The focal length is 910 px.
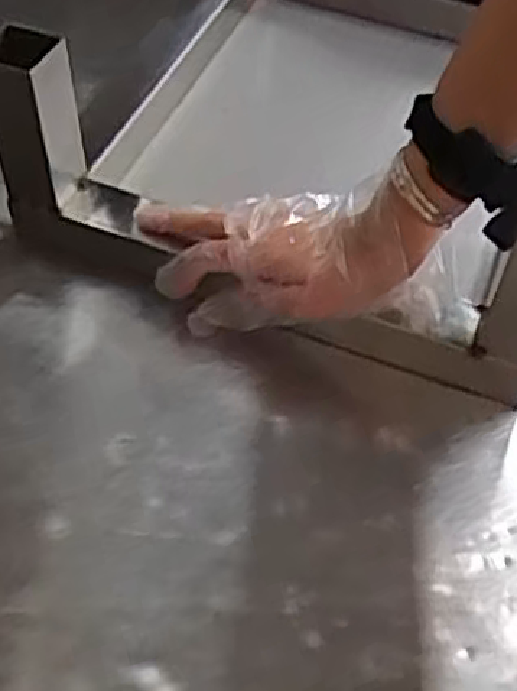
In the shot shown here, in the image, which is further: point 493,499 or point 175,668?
point 493,499

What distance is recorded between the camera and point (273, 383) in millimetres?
563

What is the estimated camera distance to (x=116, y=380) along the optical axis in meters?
0.55

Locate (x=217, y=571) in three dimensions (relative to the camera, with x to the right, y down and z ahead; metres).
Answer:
(-0.021, 0.114, 0.477)

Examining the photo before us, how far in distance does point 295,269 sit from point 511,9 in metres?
0.18

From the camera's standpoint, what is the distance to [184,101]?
2.374ft

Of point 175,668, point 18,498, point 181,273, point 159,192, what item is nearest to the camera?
point 175,668

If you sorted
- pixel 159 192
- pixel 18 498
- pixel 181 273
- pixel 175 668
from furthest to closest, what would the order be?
pixel 159 192, pixel 181 273, pixel 18 498, pixel 175 668

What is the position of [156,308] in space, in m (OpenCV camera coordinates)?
(-0.065, -0.024, 0.592)

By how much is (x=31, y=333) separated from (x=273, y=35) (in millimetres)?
370

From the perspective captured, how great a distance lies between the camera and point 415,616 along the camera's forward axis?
1.518 ft

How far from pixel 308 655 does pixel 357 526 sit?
7.6 centimetres

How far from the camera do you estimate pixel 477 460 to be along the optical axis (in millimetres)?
526

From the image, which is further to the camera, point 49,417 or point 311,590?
point 49,417

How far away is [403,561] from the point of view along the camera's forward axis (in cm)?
48.2

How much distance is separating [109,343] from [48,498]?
11.3 centimetres

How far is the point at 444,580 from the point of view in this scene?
0.48 m

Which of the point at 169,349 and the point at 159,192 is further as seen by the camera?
the point at 159,192

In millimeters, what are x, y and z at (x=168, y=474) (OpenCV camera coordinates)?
(-50, 71, 514)

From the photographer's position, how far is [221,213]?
0.57 meters

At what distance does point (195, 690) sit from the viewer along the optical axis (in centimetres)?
43.3

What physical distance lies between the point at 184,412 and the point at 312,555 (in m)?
0.12

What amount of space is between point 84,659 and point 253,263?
22.7cm
